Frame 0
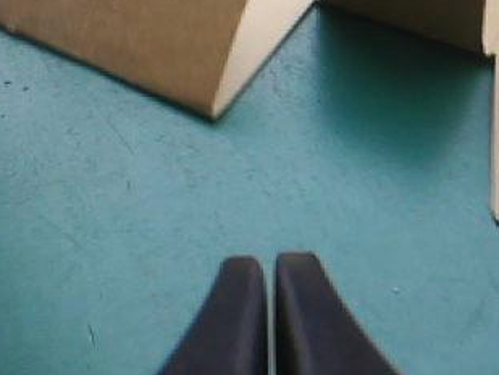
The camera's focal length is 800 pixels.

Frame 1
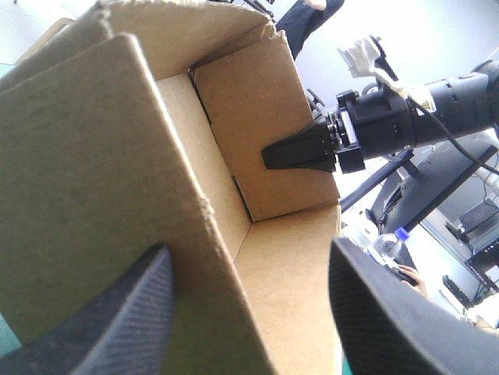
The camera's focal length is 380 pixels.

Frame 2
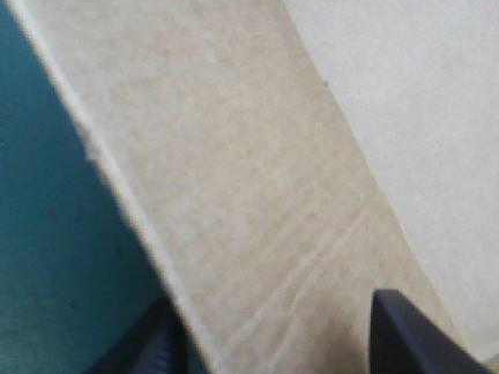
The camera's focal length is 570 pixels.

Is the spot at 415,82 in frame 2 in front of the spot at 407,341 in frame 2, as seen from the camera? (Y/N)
N
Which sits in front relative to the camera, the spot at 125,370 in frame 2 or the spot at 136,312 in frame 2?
the spot at 125,370 in frame 2
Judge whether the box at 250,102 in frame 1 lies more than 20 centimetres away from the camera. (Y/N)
Y
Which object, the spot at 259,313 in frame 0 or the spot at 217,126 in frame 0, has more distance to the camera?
the spot at 217,126 in frame 0
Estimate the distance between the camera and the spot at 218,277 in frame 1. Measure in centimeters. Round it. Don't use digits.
twelve centimetres
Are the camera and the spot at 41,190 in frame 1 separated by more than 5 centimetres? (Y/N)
Y
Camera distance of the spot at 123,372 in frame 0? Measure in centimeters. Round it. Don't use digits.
thirty centimetres
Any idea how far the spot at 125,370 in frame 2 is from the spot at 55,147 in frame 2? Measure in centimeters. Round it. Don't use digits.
fourteen centimetres
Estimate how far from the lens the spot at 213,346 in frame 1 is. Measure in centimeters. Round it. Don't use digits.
thirteen centimetres
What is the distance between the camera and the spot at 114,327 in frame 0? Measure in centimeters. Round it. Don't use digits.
thirty-two centimetres
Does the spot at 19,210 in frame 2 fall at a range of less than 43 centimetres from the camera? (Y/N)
Y
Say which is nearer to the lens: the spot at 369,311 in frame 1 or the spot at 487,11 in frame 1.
the spot at 369,311 in frame 1
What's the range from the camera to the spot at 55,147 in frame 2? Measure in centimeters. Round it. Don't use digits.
twenty-one centimetres
